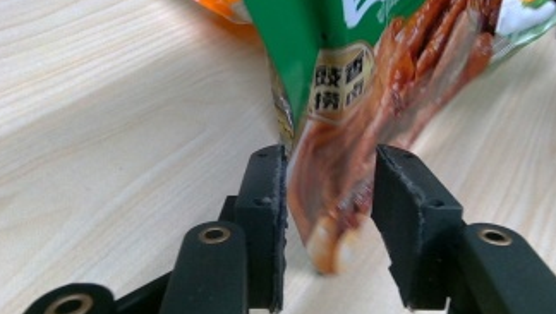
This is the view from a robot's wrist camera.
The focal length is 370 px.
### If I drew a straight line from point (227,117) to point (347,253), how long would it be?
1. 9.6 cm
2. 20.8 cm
1.

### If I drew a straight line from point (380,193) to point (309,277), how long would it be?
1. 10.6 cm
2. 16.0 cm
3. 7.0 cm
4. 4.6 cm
3.

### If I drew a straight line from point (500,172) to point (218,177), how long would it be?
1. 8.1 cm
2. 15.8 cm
2.

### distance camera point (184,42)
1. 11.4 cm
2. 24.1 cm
2.

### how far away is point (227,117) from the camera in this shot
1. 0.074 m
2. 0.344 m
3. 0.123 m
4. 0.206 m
4.

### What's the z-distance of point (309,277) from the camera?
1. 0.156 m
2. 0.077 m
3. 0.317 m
1.

